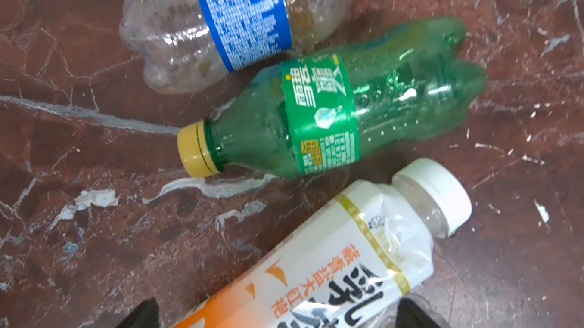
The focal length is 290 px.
Q1. Does the claw lie to the left of the green bottle here? Yes or no?
A1. yes

Q2. Taking the white cap @ <425, 172> as the reference point, is the green bottle to the right or to the left in the picture?
A2. left

Q3. To drag the white cap @ <425, 172> across to the green bottle, does it go up or down in the image?
A3. up

